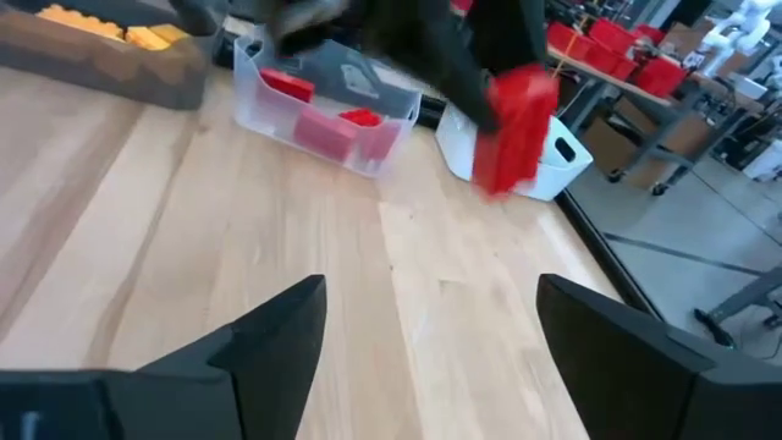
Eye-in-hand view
the red block located at x=324, y=133 aperture needed (centimeters) = 5.6
camera range to the red block located at x=324, y=133 (centimeters) = 39.5
